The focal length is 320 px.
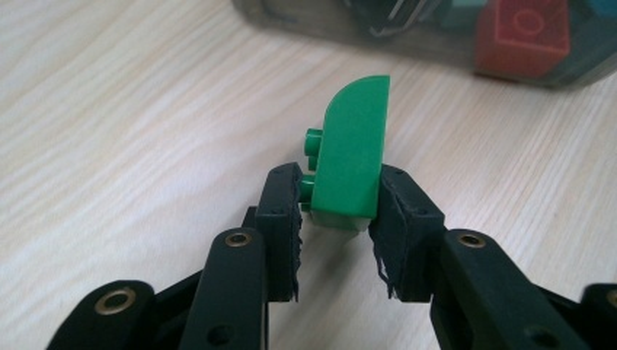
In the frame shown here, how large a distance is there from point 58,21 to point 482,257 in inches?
8.33

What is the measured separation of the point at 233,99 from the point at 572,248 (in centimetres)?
15.6

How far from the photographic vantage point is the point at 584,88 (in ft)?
0.534

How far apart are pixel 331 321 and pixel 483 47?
138 millimetres

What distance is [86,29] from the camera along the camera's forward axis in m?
0.159

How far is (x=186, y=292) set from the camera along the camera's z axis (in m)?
0.066

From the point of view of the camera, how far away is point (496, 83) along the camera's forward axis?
0.527 ft

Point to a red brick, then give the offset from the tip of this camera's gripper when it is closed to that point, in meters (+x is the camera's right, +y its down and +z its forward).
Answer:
(523, 34), offset (0.084, -0.068, 0.022)

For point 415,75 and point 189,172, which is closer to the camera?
point 189,172

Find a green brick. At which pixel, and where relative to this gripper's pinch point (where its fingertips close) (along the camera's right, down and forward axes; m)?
(352, 149), offset (0.003, -0.015, -0.023)

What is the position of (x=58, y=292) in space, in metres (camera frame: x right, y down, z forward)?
(-0.086, 0.040, 0.108)

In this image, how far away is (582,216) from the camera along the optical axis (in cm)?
13.2

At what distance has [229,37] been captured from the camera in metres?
0.162

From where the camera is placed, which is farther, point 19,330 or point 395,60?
point 395,60

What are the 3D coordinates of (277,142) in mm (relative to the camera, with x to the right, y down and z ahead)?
(-14, -14, 138)

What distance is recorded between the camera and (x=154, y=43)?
15.8cm

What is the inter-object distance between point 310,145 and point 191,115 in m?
0.072

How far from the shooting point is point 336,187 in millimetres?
88

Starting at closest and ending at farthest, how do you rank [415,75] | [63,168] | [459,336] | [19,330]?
[459,336] < [19,330] < [63,168] < [415,75]
